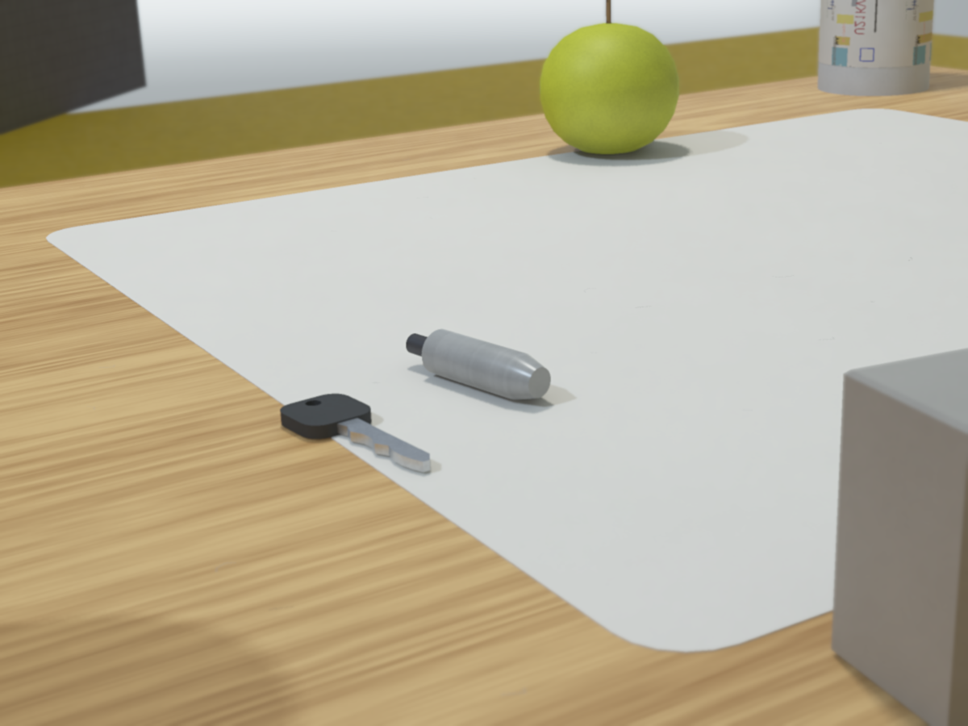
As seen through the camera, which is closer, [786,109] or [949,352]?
[949,352]

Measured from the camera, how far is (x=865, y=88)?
0.798 metres

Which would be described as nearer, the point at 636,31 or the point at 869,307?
the point at 869,307

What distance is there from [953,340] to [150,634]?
0.237 m

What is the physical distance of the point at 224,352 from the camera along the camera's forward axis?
416mm

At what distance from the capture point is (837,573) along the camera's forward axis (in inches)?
9.68

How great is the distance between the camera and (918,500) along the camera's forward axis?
0.731 ft

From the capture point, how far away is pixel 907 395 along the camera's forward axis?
0.732 feet

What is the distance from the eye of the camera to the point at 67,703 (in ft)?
0.804

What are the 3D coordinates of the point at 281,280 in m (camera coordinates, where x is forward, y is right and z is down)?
(0.486, -0.065, -0.027)

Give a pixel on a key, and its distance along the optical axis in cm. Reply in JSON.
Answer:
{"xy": [351, 423], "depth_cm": 35.2}

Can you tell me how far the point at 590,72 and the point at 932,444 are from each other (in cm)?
43.9

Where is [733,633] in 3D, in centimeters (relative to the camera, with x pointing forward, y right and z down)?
(25.8, 4.3, 4.6)

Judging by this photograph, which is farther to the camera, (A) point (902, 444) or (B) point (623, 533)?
(B) point (623, 533)

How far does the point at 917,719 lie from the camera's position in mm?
232

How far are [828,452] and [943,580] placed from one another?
0.114 m

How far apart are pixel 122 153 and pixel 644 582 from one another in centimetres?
404.0

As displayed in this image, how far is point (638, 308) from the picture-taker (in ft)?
1.453
